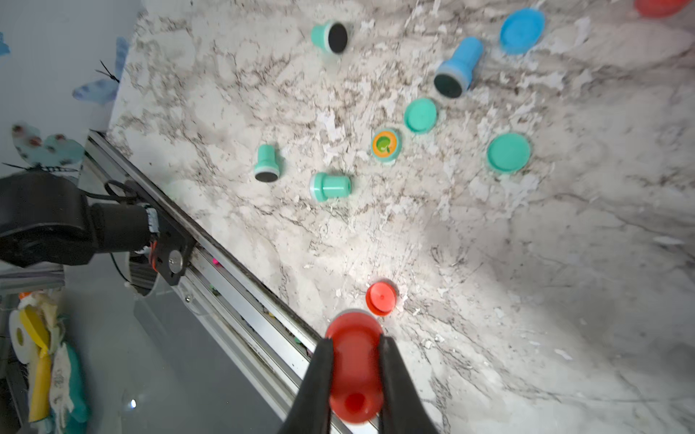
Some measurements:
[request] From the camera, how far is the spot at column 121, row 374?
a) 28.1 centimeters
b) 39.6 centimeters
c) 14.1 centimeters
d) 19.9 centimeters
[reply] b
[request] which is deeper the spot at column 134, row 171 or the spot at column 466, row 57
a) the spot at column 466, row 57
b) the spot at column 134, row 171
[reply] b
[request] The spot at column 218, row 408 — depth?
a) 114.3 centimeters
b) 72.6 centimeters
c) 46.1 centimeters
d) 29.3 centimeters
[reply] d
